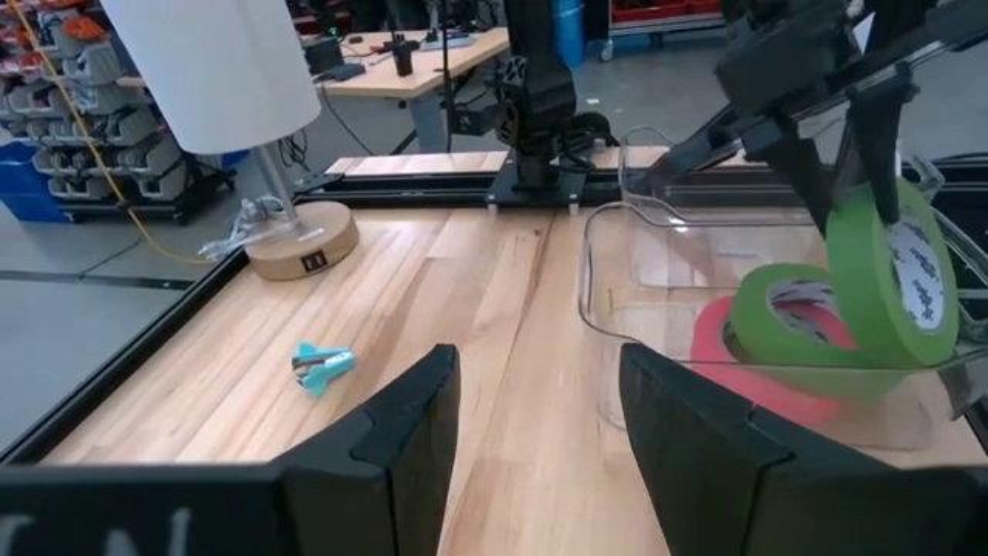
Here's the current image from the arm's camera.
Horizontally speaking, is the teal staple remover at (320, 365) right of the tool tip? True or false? False.
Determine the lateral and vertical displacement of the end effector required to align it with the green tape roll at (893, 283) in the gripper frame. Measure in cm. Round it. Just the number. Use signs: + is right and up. (23, -5)
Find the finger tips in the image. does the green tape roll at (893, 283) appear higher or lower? Higher.
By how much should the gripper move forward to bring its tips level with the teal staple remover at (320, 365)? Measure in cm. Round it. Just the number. 32
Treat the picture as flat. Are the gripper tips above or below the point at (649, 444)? Above.
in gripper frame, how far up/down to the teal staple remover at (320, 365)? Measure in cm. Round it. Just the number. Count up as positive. -18
